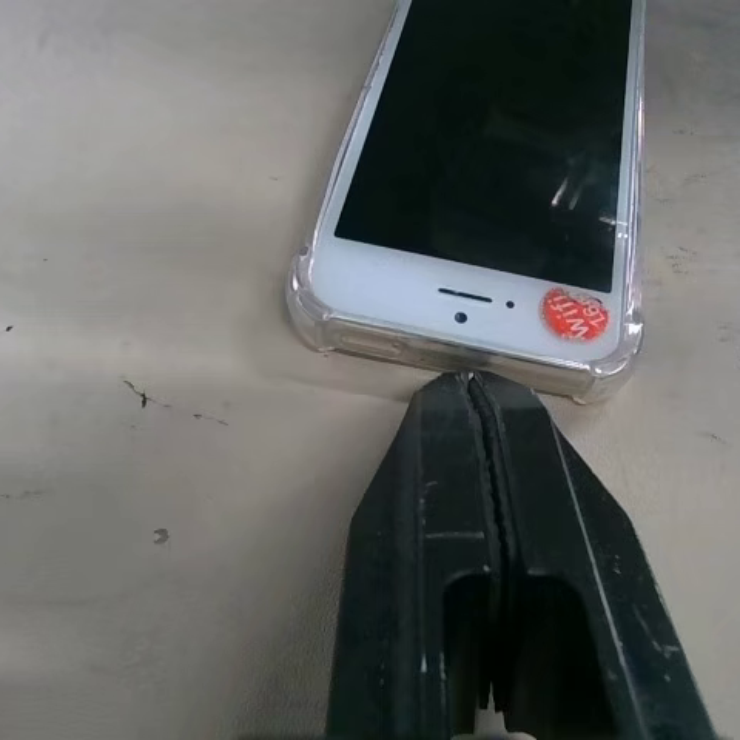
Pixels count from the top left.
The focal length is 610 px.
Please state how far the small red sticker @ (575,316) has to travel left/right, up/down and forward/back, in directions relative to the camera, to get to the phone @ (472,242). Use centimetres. Left: 1.7 cm; up: 1.4 cm; forward: 0.5 cm
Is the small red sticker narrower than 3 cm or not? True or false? True
